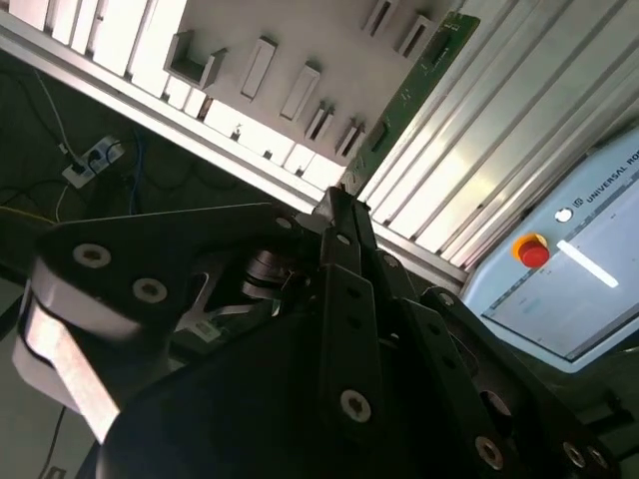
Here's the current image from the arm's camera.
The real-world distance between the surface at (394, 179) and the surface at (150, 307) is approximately 39.7 cm.
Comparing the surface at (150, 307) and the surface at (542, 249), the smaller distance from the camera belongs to the surface at (150, 307).
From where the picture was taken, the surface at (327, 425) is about 6.0 cm away.
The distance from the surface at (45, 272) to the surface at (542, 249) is 45.4 cm.
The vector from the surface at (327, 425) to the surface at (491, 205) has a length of 44.4 cm.
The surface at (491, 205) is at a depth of 45.2 cm.
